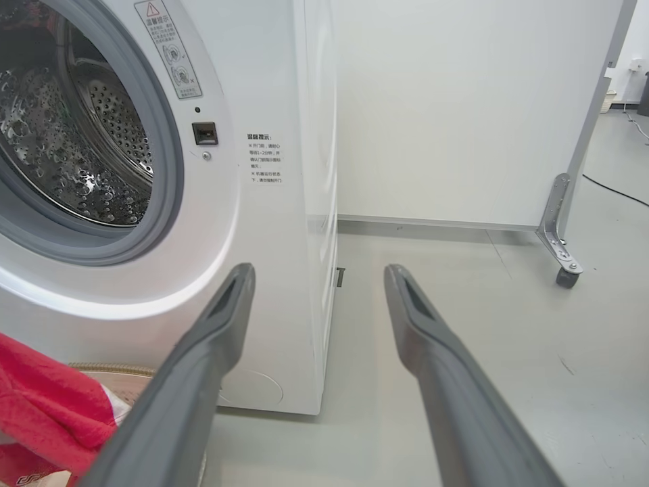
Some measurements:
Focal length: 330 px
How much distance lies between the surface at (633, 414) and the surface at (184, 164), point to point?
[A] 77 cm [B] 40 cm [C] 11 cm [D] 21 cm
[A] 77 cm

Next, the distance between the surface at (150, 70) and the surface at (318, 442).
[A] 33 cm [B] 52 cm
[B] 52 cm

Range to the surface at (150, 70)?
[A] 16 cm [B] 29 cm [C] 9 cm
[B] 29 cm

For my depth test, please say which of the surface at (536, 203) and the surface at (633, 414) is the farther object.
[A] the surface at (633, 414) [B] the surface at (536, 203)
[B] the surface at (536, 203)

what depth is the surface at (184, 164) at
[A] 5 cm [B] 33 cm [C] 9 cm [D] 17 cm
[B] 33 cm

